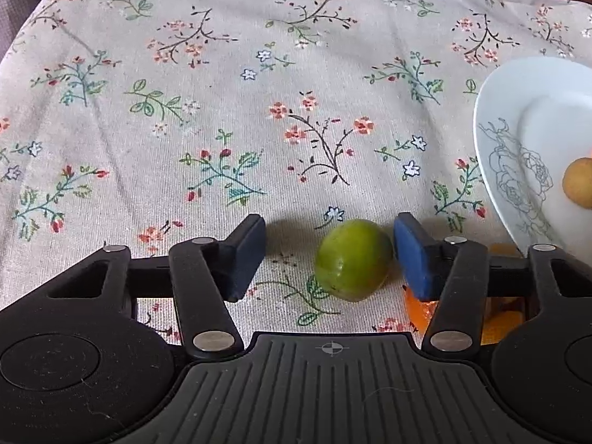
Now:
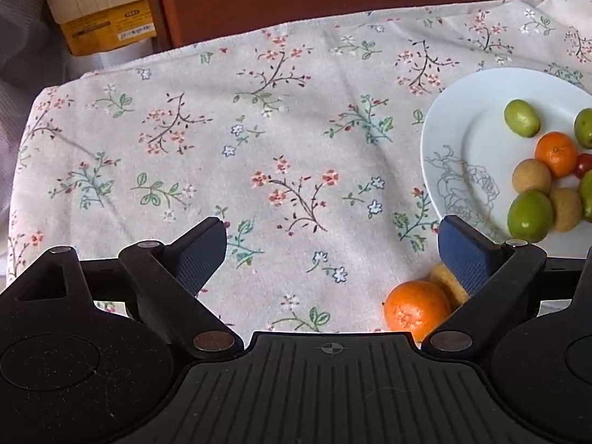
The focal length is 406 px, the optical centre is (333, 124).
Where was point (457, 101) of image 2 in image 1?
[516, 79]
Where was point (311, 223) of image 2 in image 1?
[331, 172]
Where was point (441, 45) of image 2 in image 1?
[503, 23]
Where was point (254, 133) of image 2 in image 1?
[282, 62]
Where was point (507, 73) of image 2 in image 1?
[570, 65]
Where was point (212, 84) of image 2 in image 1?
[245, 6]
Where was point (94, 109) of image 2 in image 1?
[108, 8]
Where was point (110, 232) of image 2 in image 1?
[86, 134]
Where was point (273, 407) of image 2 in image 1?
on the gripper
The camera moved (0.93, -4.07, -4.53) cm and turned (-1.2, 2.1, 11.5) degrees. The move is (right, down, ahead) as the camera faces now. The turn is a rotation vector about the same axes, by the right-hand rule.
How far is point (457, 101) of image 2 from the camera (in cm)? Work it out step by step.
Match in image 1: (516, 79)
Lens distortion: too large to triangulate
Estimated depth ≈ 29.7 cm
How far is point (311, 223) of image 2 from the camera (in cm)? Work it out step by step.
Match in image 1: (331, 172)
Lens distortion: small
With the camera's turn undone = (331, 172) rotated by (1.2, -2.1, -11.5) degrees = (325, 164)
Parallax in y = 164 - 223 = -59 px
Pixels from centre = 164 - 124 = 40 px
Depth = (focal length * move down - pixels from centre * move ahead) / parallax = (406 * (-4.07) - 40 * (-4.53)) / (-59) = (-1652.42 - (-181.2)) / (-59) = -1471.22 / (-59) = 24.9 cm
